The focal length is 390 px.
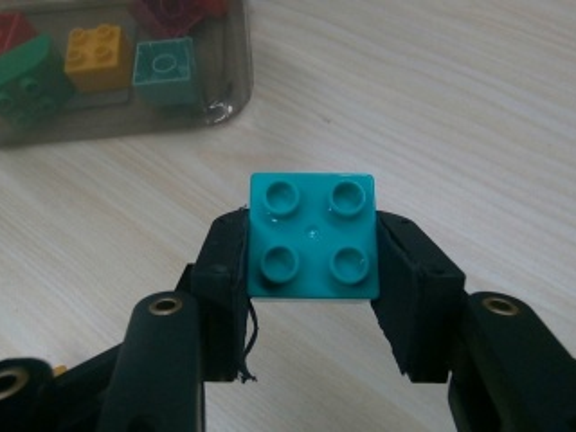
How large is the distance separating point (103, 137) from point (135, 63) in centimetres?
7.2

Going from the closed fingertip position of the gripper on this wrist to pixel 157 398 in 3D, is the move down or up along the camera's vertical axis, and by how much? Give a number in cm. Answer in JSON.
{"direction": "down", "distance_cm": 1.7}

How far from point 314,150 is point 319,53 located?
0.073 m

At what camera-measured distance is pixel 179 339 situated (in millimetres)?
60

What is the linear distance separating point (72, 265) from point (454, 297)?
192 mm

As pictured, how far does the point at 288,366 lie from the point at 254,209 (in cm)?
10.6

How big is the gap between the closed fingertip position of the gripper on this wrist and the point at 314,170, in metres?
0.108

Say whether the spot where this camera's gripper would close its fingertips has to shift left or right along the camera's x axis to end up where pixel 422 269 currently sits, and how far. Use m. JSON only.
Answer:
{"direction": "right", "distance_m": 0.019}

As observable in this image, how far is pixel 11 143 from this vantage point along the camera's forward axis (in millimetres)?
221

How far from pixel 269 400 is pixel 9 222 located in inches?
6.70

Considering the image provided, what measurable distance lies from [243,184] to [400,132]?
0.093 m

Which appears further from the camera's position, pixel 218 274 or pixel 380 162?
pixel 380 162

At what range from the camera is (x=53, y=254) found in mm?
203

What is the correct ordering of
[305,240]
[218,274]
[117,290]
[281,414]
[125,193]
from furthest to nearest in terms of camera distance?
[125,193], [117,290], [281,414], [305,240], [218,274]

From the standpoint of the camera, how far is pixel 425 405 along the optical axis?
0.551 ft

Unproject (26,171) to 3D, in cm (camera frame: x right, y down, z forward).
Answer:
(-15.4, -2.6, 22.4)

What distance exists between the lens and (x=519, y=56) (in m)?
0.242

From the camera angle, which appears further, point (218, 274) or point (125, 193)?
point (125, 193)

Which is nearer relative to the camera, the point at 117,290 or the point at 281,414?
the point at 281,414

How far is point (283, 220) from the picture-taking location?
0.095 metres

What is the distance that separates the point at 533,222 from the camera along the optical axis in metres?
0.199

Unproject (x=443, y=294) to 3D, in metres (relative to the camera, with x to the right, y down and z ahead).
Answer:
(0.028, 0.014, 0.072)

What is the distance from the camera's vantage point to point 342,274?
0.092 meters

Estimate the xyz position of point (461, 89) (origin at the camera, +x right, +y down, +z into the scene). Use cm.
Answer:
(10.3, -7.5, 23.4)

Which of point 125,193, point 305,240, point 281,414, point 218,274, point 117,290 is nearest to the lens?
point 218,274

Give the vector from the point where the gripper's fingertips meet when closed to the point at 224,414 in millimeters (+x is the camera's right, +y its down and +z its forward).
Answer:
(-33, 80, 57)

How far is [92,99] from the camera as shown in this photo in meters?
0.191
